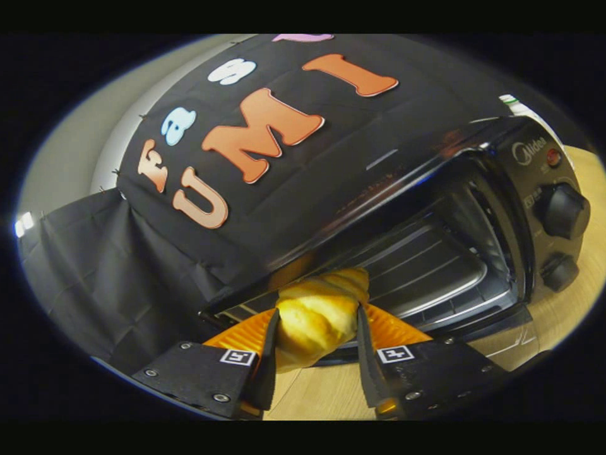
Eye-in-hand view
depth reading for pixel (169, 273) (millimetres): 877
distance between pixel (364, 138) and pixel (169, 273) (millimetres): 1083
pixel (301, 215) depth value (millimetres): 687
